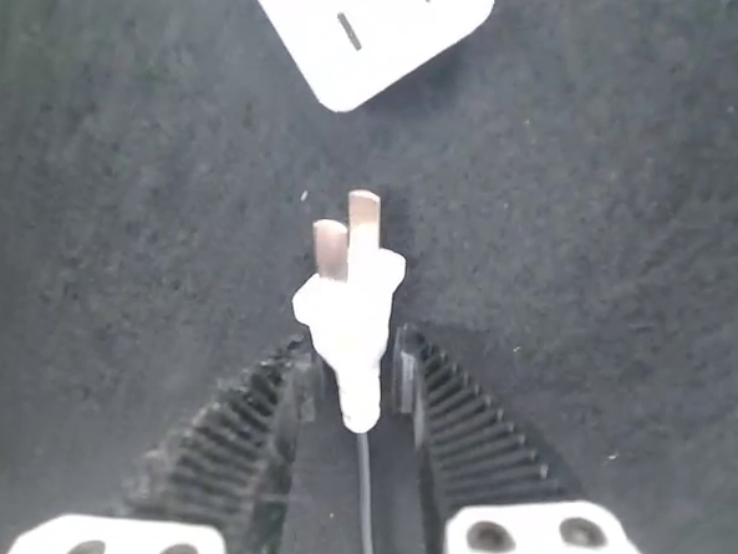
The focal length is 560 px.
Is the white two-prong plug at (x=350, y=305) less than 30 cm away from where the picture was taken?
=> yes
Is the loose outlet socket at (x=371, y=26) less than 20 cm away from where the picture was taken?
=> yes
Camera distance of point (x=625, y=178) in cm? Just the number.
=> 11.2
